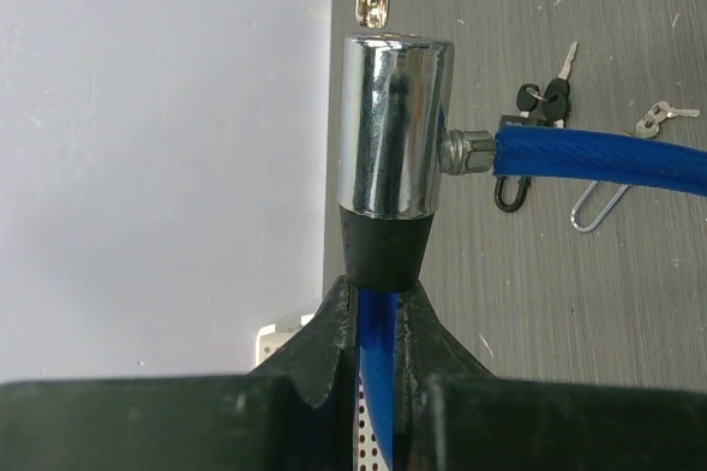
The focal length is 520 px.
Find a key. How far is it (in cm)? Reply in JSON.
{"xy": [367, 13], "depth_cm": 12.8}
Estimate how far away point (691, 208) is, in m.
0.334
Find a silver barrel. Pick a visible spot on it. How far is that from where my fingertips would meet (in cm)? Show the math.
Where the fingertips would meet: at (371, 292), depth ≈ 14.9 cm
Silver barrel: at (396, 83), depth ≈ 10.9 cm
Ahead = object depth − fingertip depth = 10.9 − 14.9 = -4.0 cm
Right of the fingertips ≈ 0.6 cm
Down from the fingertips ≈ -4.9 cm
Straight-line distance = √(ahead² + right² + down²) = √((-4.0)² + 0.6² + (-4.9)²) = 6.4 cm
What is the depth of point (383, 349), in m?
0.093
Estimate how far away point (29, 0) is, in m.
0.639
